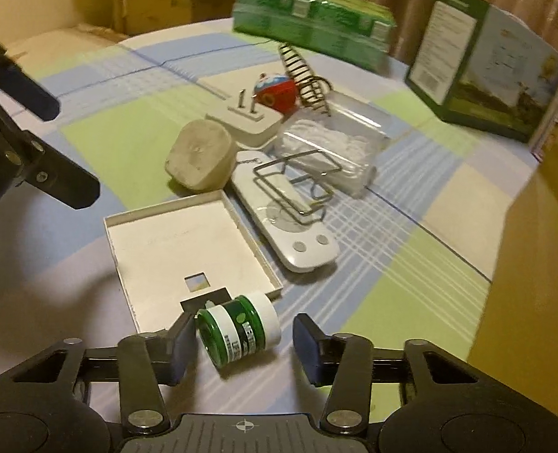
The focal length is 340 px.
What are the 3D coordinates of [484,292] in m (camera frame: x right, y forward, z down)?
(0.166, 0.234, 0.051)

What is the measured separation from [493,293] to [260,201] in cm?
19.3

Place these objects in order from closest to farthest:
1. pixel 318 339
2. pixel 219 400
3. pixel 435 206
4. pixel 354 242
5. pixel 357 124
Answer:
pixel 318 339 → pixel 219 400 → pixel 354 242 → pixel 435 206 → pixel 357 124

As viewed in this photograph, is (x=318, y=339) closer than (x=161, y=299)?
Yes

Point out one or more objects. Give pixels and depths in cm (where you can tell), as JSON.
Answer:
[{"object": "white remote", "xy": [286, 220], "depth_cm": 21.2}, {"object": "grey rounded block", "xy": [199, 160], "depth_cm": 21.9}, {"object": "small green-and-white jar", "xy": [237, 331], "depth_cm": 14.3}, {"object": "shallow white tray lid", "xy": [190, 253], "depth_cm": 19.8}, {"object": "white plug adapter", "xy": [245, 120], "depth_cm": 27.1}, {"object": "bent wire holder", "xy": [298, 184]}]

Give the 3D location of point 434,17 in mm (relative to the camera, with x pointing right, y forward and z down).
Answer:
(245, 410, -319)

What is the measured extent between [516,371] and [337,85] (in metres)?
0.407

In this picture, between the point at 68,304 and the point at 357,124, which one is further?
the point at 357,124

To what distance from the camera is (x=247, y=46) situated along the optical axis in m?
0.478

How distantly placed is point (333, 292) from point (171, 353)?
0.132 metres

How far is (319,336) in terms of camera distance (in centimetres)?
10.5

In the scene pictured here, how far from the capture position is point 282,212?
8.52 inches

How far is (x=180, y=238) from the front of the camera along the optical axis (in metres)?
0.204

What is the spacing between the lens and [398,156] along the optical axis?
337 millimetres

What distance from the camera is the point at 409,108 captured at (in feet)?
1.451

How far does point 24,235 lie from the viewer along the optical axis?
177 mm

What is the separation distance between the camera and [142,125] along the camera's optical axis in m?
0.284

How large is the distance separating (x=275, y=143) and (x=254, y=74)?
0.175 metres
